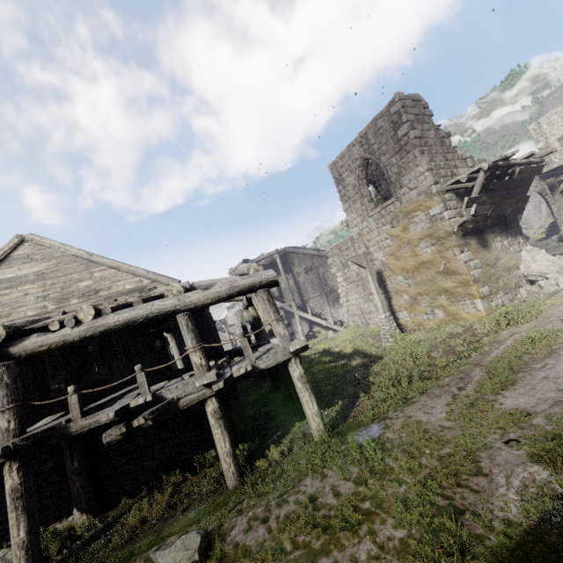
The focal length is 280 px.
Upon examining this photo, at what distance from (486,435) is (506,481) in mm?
1368

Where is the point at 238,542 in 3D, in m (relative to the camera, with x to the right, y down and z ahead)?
(-0.74, 4.51, 4.87)

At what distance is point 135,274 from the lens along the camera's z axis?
9.98 metres

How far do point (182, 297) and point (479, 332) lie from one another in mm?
10974

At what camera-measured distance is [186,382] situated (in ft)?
23.7

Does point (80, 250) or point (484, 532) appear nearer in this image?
point (484, 532)

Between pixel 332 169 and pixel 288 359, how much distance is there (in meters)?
14.6

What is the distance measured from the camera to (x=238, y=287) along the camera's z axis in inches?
324

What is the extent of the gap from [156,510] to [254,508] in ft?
9.85

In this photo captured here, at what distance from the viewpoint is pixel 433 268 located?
14.0m

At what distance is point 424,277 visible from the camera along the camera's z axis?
47.6ft

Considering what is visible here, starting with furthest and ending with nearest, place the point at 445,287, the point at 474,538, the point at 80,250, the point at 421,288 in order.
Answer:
1. the point at 421,288
2. the point at 445,287
3. the point at 80,250
4. the point at 474,538

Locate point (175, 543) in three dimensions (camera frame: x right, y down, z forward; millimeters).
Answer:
(-1837, 4536, 4879)

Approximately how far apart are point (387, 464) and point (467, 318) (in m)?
10.2

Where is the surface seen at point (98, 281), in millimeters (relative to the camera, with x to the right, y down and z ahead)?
(-6337, -15, 9727)

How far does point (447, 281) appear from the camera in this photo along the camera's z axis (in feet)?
44.3

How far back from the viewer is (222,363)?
880cm

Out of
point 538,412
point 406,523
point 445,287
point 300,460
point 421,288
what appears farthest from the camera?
point 421,288

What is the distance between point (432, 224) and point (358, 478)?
11.9 meters

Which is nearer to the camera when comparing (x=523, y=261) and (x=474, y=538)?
(x=474, y=538)

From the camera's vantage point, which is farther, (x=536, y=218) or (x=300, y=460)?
(x=536, y=218)

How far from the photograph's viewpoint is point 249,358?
7691mm

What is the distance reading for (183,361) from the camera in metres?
18.4
